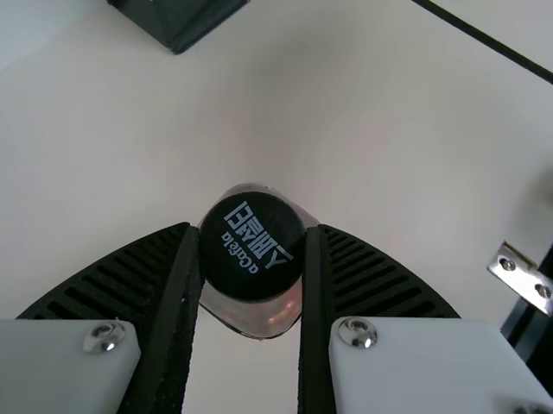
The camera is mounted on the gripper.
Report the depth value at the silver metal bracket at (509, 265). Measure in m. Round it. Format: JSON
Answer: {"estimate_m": 0.34}
